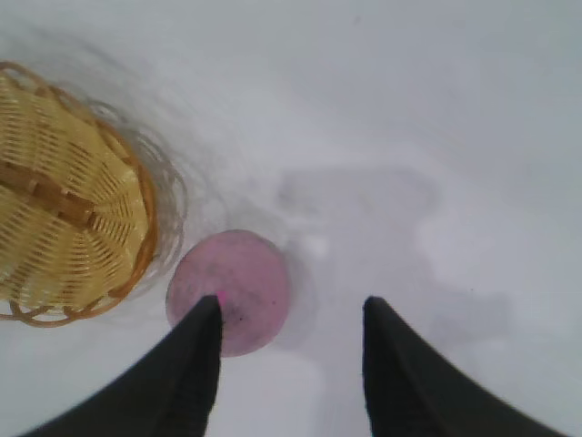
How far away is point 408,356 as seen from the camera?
3.56 inches

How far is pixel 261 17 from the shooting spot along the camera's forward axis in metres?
0.265

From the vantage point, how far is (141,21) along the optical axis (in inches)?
10.74

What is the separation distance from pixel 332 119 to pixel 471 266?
107mm

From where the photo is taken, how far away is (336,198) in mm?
253

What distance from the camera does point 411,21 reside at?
256mm

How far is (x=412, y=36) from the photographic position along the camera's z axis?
255 millimetres

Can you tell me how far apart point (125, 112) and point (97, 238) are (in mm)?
74

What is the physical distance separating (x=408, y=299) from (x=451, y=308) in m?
0.022

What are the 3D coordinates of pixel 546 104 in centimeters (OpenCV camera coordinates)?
(13.1, -5.4, 24.5)

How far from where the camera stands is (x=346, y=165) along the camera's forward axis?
0.254m

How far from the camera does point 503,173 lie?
24.5 cm

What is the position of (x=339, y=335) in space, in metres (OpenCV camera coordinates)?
(0.024, 0.068, 0.249)

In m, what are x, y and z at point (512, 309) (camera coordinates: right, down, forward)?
(0.111, 0.051, 0.240)

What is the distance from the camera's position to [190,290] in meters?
0.215

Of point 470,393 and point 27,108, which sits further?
point 27,108

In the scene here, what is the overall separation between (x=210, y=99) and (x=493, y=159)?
0.157 meters

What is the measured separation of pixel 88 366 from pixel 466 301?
0.210 meters

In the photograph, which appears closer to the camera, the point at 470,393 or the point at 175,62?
the point at 470,393

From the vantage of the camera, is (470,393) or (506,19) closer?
(470,393)
